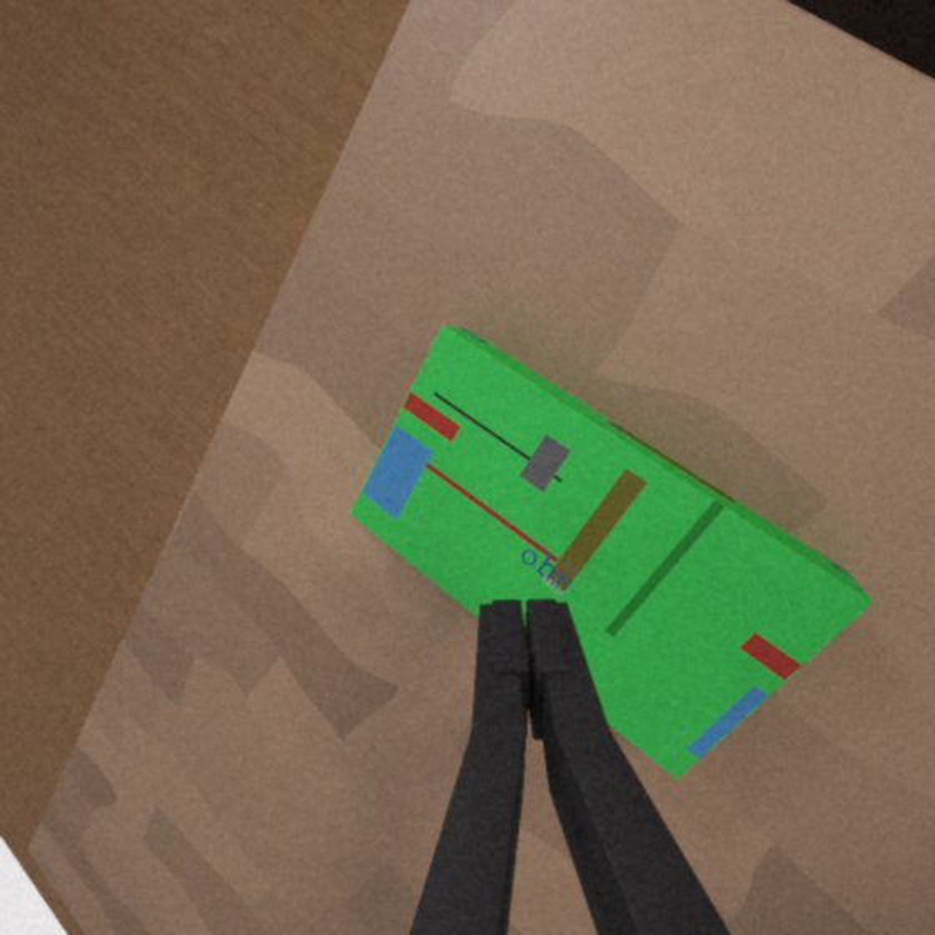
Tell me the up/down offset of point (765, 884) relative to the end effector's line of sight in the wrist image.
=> 20.0 cm down
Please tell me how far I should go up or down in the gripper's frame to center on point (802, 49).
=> 13.5 cm up
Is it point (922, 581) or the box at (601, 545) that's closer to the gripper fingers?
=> the box
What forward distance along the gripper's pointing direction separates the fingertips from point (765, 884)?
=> 2.9 cm
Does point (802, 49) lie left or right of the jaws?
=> right
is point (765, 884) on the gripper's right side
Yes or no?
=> yes
